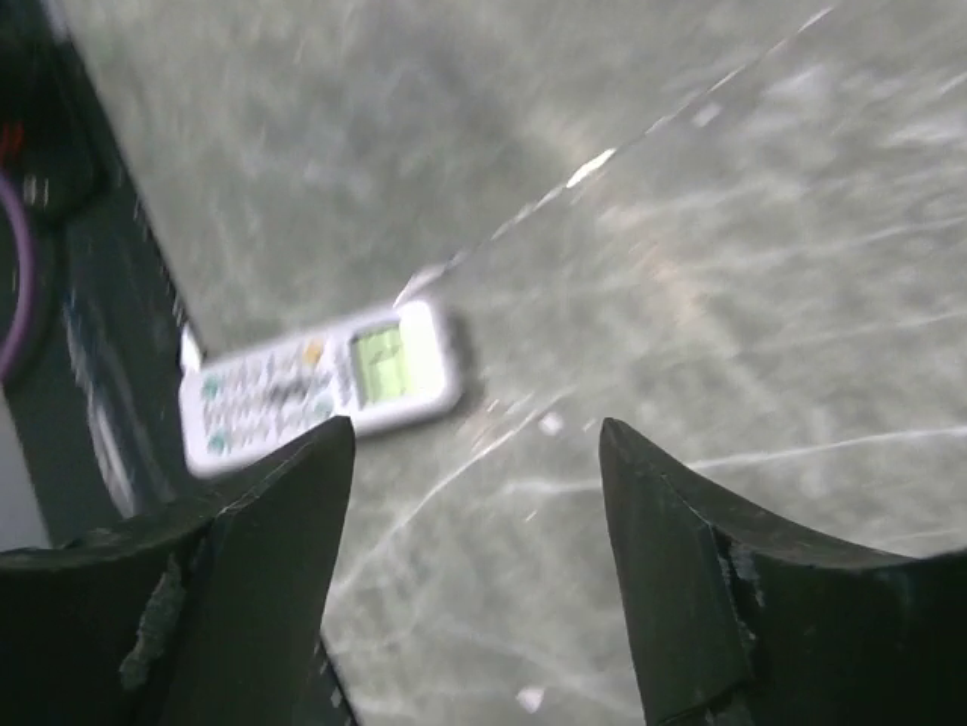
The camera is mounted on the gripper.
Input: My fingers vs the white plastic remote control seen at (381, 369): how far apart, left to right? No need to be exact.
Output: 4 centimeters to the left
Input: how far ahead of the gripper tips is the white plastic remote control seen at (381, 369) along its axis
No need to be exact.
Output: 7 centimeters
